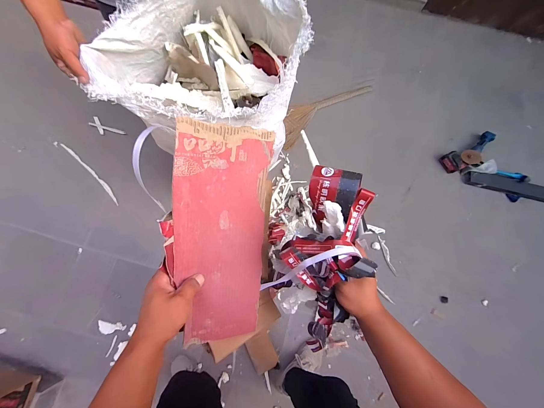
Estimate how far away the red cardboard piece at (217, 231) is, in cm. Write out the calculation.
Edge pixels: (225, 124), (209, 341)
Actual span: about 40.0 cm
Span in the image = sqrt((225 - 209)^2 + (341 - 124)^2) = 218 px
Focal length: about 240 px
Distance from the camera = focal length * actual span / span in the image = 240 * 40.0 / 218 = 44.0 cm
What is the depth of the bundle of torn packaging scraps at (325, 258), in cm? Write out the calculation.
Edge pixels: (374, 194), (308, 342)
Actual span: about 27.9 cm
Span in the image = sqrt((374 - 308)^2 + (342 - 194)^2) = 162 px
Distance from the camera = focal length * actual span / span in the image = 240 * 27.9 / 162 = 41.3 cm
